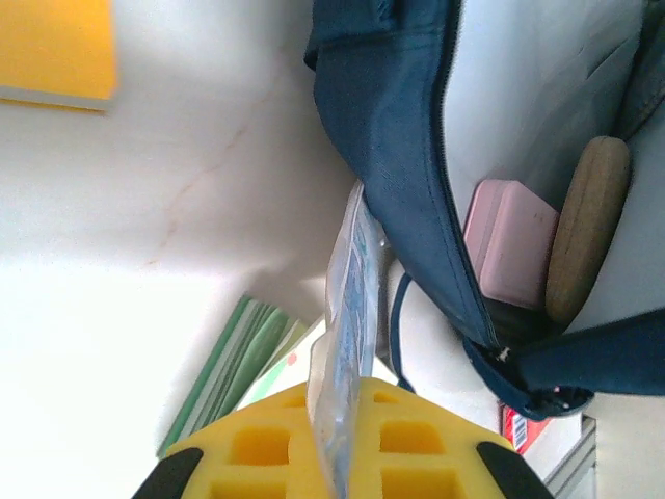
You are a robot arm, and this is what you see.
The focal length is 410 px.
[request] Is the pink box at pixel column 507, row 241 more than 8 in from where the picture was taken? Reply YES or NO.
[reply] YES.
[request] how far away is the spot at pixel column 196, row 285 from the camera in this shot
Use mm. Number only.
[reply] 203
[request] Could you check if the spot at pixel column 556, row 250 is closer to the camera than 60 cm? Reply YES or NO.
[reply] YES.
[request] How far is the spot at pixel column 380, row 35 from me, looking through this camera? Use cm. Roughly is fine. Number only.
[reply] 13
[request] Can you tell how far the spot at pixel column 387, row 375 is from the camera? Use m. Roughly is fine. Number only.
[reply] 0.29
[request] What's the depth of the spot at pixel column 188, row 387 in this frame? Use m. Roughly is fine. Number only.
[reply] 0.20
